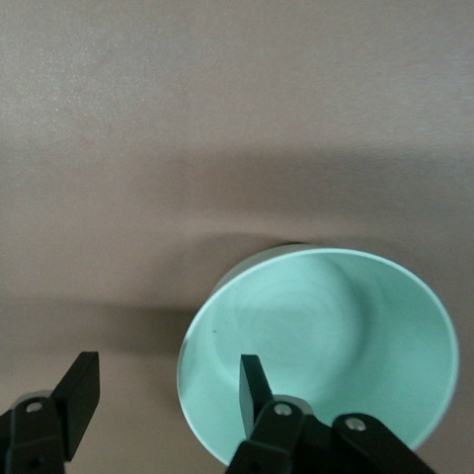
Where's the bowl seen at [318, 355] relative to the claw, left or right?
Right.
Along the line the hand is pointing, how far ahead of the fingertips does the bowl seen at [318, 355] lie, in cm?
4.9cm.
